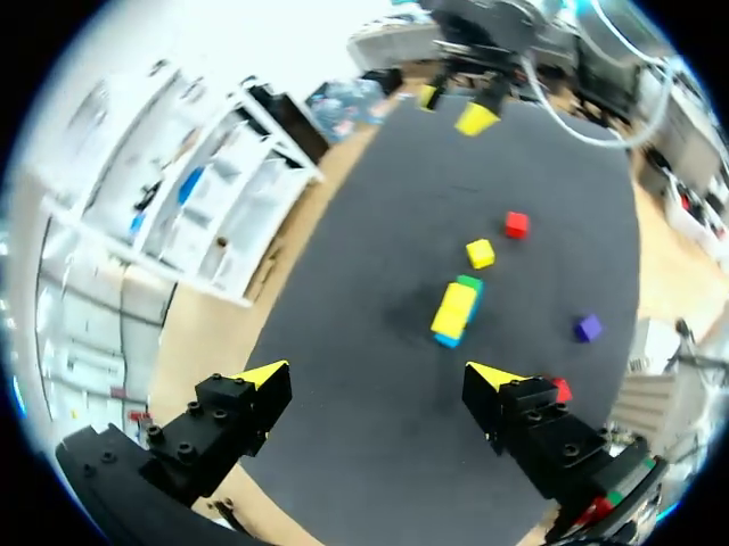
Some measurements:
Compare point [304, 402] with point [461, 413]: which one is closer to the camera?
Answer: point [461, 413]
For this image, determine the depth of point [223, 134]. In cm, please. Roughly is fine.
Answer: 116
Along the viewing direction, how far away is point [244, 229] (cm)? Roughly is fine.
Answer: 160
Is point [245, 165] out past 290 cm from the camera? (yes/no)
Answer: no
Distance of point [245, 165] relative to point [223, 134] (cm)? Roughly is fine.
Answer: 35
Say whether point [278, 327] sits closer to the lens than point [174, 337] does. (yes/no)
Answer: yes
